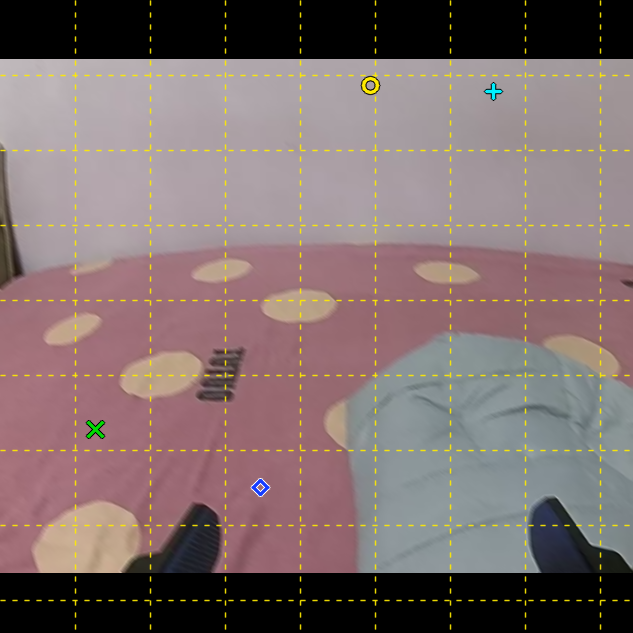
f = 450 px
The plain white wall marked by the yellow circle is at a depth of 0.77 m.
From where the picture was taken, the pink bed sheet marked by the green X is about 0.44 m away.
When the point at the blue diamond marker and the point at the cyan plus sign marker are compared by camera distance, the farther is the point at the cyan plus sign marker.
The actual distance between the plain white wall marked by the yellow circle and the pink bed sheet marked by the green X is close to 0.72 m.
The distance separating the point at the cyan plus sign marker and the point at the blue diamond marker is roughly 0.78 m.
